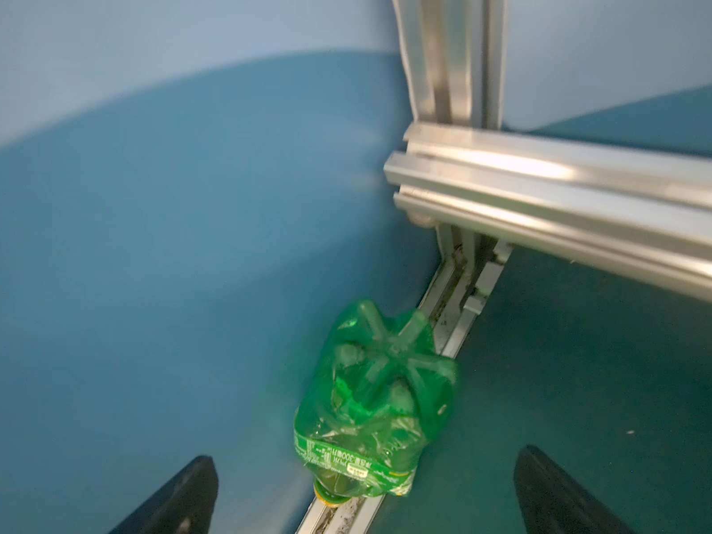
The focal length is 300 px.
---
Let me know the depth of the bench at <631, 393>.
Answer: 5.8 in
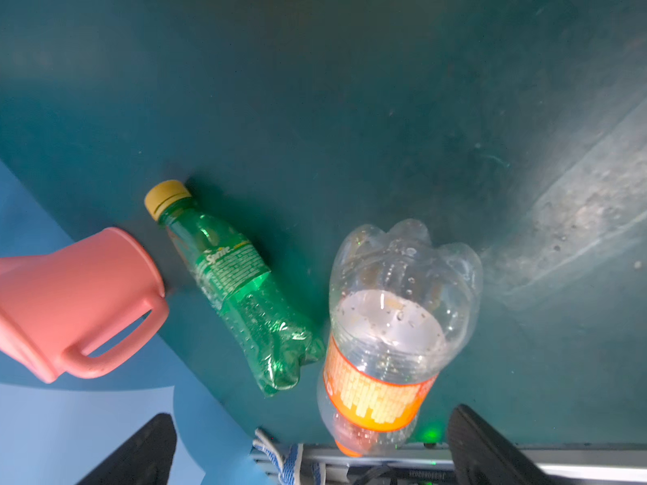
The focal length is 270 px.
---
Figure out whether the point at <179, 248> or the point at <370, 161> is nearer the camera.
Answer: the point at <370, 161>
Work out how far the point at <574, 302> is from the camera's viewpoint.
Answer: 5.0 in
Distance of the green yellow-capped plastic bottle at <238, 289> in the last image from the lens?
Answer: 6.3 in
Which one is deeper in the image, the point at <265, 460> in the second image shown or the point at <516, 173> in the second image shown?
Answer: the point at <265, 460> in the second image shown
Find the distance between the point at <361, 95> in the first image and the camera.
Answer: 5.0 in
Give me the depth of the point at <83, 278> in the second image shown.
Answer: 8.6 in
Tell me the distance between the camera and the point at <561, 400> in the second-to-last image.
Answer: 6.1 in
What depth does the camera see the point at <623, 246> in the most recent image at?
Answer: 4.4 in
